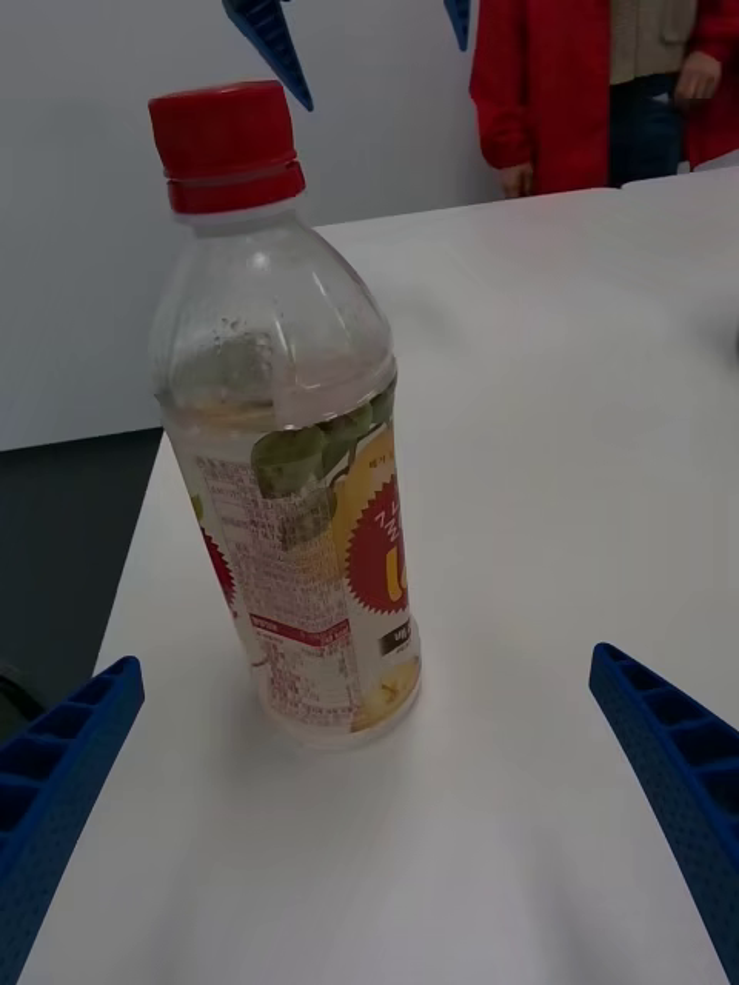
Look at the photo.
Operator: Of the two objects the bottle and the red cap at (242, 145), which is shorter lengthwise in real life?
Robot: The red cap
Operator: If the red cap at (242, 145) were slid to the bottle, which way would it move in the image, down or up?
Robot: Down
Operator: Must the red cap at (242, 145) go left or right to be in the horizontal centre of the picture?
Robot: Right
